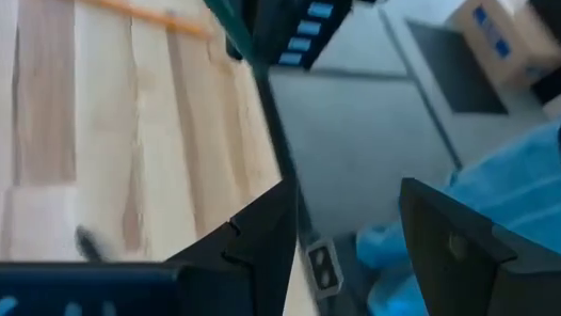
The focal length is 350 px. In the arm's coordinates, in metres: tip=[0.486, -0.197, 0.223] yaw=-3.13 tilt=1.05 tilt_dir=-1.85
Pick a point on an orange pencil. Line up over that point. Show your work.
Orange pencil: at (109, 4)
Spot straight below the gripper: (207, 312)
Error right in the picture ≈ -0.173 m
Error up in the picture ≈ 0.298 m
Picture right, in the arm's axes = (cos(yaw), sin(yaw)) = (cos(-3.13), sin(-3.13)) = (-1.000, -0.012)
Picture up, in the arm's axes = (-sin(yaw), cos(yaw)) = (0.012, -1.000)
Move = error right · picture right + error up · picture up = -0.173 · (-1.000, -0.012) + 0.298 · (0.012, -1.000) = (0.177, -0.296) m
Goal = tip + move = (0.486, -0.197) + (0.177, -0.296) = (0.663, -0.493) m
Length of the move = √(0.177² + (-0.296)²) = 0.345 m
Lined up already (within 0.02 m)? 0.345 ≥ 0.02, so no
